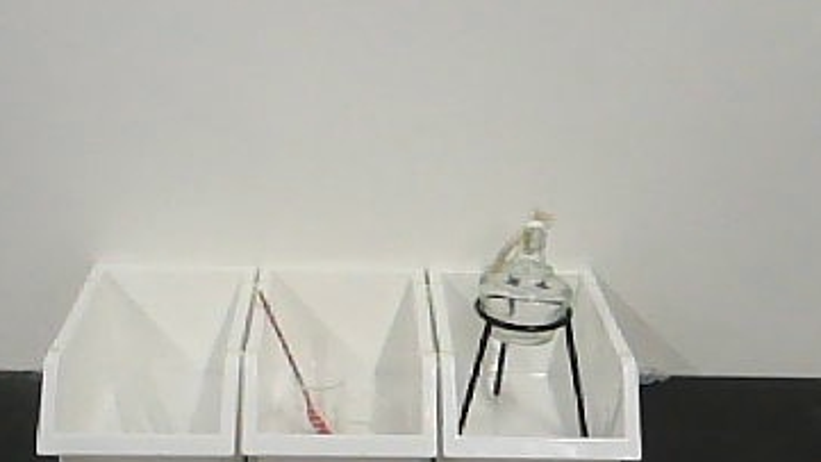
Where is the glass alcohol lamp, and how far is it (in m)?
(528, 308), 0.941 m
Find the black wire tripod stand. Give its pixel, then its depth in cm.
(487, 322), 104.7 cm
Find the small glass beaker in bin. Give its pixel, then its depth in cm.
(321, 390), 104.4 cm
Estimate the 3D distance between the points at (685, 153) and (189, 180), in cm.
44.9
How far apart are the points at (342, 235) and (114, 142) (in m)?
0.22
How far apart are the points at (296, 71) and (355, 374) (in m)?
0.29
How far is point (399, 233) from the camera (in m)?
1.04
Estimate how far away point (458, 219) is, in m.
1.03
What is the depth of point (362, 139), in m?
1.01
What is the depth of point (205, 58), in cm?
97.8
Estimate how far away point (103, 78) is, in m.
0.98
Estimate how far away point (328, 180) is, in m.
1.02
